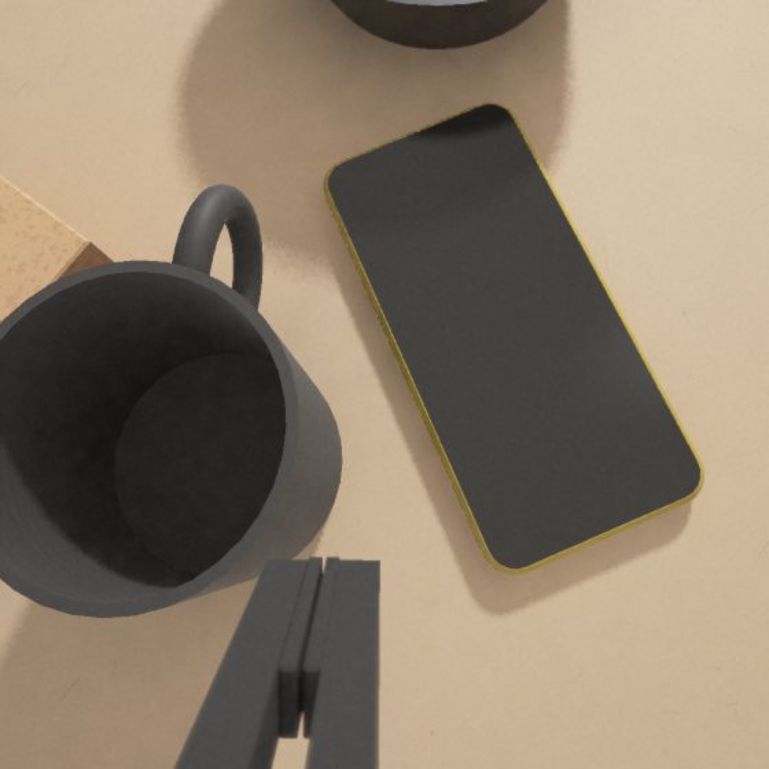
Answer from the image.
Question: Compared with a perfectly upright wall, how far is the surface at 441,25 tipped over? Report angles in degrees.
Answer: 25

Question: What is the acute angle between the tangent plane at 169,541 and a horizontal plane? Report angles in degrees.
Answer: 0

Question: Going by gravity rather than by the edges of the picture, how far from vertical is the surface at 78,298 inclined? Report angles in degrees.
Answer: 0

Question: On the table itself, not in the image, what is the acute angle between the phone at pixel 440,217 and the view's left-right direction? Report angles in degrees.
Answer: 67

